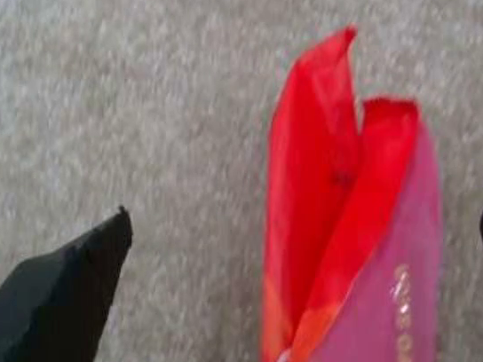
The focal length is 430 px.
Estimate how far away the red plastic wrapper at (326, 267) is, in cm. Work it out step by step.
Actual size ≈ 5.8 cm
Opposite edges: (264, 266), (438, 271)
Size in the image = √((438 - 264)² + (271 - 266)²) = 174 px
Distance = focal length · actual size / size in the image = 430 · 5.8 / 174 = 14.3 cm
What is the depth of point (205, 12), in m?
0.246
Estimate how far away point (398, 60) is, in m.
0.215
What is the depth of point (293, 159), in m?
0.143
